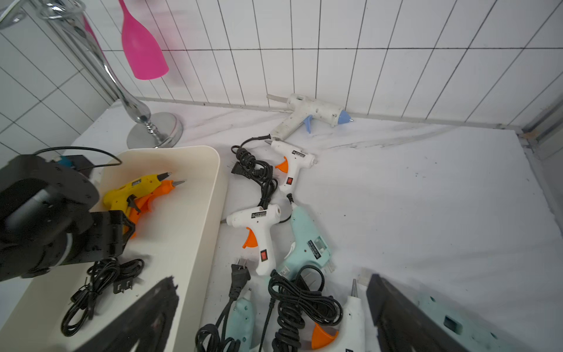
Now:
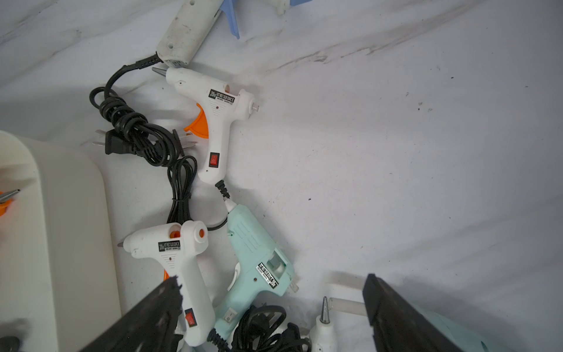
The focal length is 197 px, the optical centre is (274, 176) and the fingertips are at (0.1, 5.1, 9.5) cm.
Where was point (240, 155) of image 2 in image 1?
[302, 186]
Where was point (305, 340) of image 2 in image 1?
[336, 301]
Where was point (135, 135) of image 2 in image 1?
[250, 164]
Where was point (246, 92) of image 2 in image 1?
[311, 154]
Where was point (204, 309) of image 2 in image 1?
[272, 255]
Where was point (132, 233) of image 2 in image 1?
[234, 212]
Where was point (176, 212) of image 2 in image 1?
[262, 204]
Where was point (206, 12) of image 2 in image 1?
[296, 122]
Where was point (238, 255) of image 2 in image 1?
[295, 234]
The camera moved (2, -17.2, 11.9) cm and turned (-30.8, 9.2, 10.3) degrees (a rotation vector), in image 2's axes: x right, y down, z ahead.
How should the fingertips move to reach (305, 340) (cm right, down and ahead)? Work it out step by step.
In image 1: (336, 301)
Lens distortion: small
With the camera's turn undone = (336, 301) rotated by (30.8, -9.2, -10.3) degrees = (305, 172)
Parallax in y = 172 − 340 = -168 px
Pixels from centre = 172 − 176 = -4 px
Depth = (focal length × move down − pixels from centre × move ahead) / parallax = (197 × (-17.2) − (-4) × 11.9) / (-168) = (-3388.4 − (-47.6)) / (-168) = -3340.8 / (-168) = 19.9 cm
Right of the camera ≈ 3.1 cm
Down from the camera ≈ 15.5 cm
From the fingertips = (right, down, depth) − fingertips = (3.1, 15.5, 19.9) − (0.1, 5.1, 9.5) = (3.0, 10.4, 10.4) cm
Between the fingers? no
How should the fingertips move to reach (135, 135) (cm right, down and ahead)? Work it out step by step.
In image 1: (250, 164)
Lens distortion: small
With the camera's turn undone = (250, 164) rotated by (30.8, -9.2, -10.3) degrees = (194, 49)
Parallax in y = 49 − 135 = -86 px
Pixels from centre = 49 − 176 = -127 px
Depth = (focal length × move down − pixels from centre × move ahead) / parallax = (197 × (-17.2) − (-127) × 11.9) / (-86) = (-3388.4 − (-1511.3)) / (-86) = -1877.1 / (-86) = 21.8 cm
Right of the camera ≈ -15.4 cm
Down from the camera ≈ -4.3 cm
From the fingertips = (right, down, depth) − fingertips = (-15.4, -4.3, 21.8) − (0.1, 5.1, 9.5) = (-15.5, -9.4, 12.3) cm
Between the fingers? no
